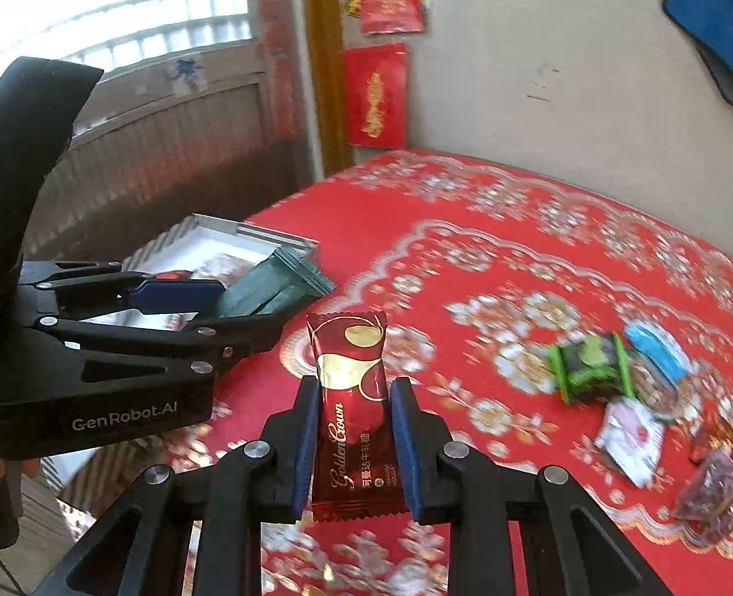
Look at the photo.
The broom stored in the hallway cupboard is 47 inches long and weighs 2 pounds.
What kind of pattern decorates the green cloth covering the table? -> The cloth covering the table is red rather than green, and it has a floral pattern.
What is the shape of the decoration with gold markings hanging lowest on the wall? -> Rectangular
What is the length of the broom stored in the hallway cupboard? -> The broom is 47 inches long.
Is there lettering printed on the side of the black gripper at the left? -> Yes, there is lettering printed on the side of the black gripper.
how about the candy bar at (x=353, y=416), is it farther than 2 in from the camera -> Yes.
